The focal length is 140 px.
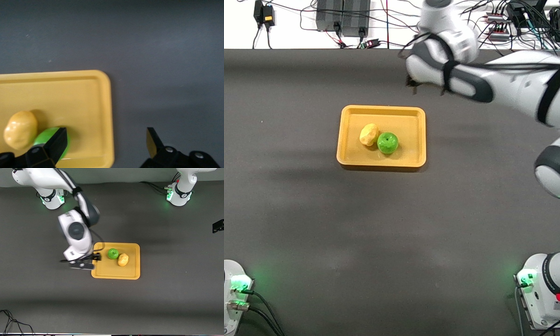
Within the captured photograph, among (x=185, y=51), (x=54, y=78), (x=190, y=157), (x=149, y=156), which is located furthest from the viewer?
(x=149, y=156)

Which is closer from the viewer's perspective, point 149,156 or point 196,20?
point 196,20

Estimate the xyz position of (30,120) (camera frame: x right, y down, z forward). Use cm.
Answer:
(-19.5, 8.4, 31.5)

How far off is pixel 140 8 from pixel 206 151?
17.41 inches

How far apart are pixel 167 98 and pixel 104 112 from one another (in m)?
0.174

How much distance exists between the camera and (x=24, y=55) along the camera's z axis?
1.093ft

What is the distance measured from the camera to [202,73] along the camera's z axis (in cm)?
36.2

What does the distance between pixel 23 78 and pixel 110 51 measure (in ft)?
0.720

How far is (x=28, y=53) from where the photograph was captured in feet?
1.093

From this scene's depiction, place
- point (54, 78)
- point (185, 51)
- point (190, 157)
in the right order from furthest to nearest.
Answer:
point (185, 51) → point (54, 78) → point (190, 157)

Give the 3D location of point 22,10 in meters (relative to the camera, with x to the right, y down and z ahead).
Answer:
(-0.215, -0.176, 0.320)

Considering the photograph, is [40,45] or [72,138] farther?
[72,138]

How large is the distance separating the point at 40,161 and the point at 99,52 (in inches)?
11.18

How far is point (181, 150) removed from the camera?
39.0cm

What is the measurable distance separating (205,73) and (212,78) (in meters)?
0.024

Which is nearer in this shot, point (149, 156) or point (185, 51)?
point (185, 51)

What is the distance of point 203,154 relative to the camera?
3.70 inches

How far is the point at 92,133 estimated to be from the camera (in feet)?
1.202

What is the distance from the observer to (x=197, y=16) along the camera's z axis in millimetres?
342

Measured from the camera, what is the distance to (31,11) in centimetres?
32.1

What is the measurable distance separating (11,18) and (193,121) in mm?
544

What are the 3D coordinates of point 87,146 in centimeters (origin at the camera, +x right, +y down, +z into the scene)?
(-7.0, 16.9, 37.0)

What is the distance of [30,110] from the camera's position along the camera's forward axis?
35.1 cm
